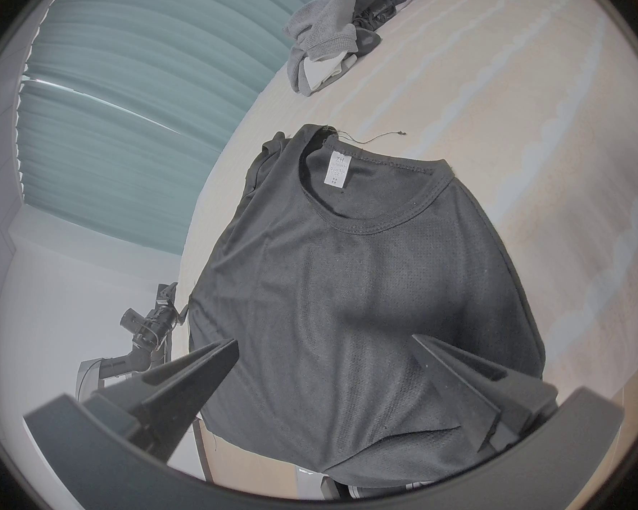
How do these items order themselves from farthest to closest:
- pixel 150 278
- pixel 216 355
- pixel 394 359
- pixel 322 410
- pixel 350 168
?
pixel 150 278 > pixel 350 168 > pixel 322 410 > pixel 394 359 > pixel 216 355

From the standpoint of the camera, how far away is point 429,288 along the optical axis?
0.101m

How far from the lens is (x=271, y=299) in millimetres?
206

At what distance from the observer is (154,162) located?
119.8cm

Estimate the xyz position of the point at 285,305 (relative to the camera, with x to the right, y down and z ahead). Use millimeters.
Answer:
(-35, 52, 188)

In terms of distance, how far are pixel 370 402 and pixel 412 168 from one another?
169 millimetres

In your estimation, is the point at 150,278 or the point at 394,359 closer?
the point at 394,359

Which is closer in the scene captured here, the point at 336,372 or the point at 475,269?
the point at 475,269

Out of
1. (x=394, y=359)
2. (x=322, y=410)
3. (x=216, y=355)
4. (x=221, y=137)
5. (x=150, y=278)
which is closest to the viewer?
(x=216, y=355)

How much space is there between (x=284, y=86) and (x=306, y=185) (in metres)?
0.572

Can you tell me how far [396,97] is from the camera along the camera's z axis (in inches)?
5.83

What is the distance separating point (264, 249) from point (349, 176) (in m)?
0.143

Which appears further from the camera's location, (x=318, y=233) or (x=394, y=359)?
(x=318, y=233)

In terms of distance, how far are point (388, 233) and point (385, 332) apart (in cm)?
6.8

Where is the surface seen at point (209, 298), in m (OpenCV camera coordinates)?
(-0.236, 0.096, 0.366)

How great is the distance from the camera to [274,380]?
0.572 ft

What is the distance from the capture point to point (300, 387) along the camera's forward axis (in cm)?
14.9

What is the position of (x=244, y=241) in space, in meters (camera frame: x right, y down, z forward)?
(-0.121, -0.021, 0.291)

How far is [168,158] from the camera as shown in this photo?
1226 mm

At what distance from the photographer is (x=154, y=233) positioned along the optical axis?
1.817m

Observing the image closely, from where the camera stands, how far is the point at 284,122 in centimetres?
34.0

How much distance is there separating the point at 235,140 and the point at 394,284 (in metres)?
1.024

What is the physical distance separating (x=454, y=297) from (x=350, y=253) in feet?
0.266
